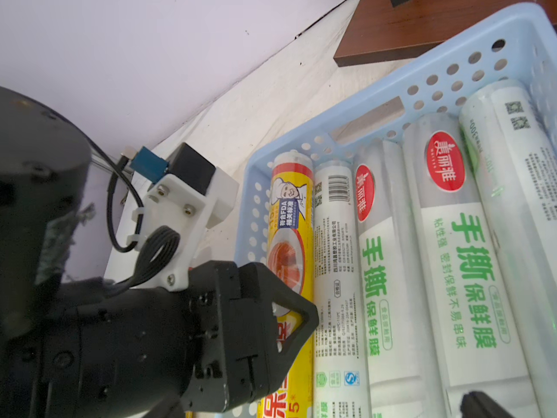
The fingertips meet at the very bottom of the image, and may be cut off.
Determine the axial distance between the fingertips and the white rolls at 462,269. Use millimetres. A rough figure will do. Number only.

97

How far to the left or right of where the gripper is pointing is the white rolls at 462,269, in millimetres? A rough figure will do.

89 right

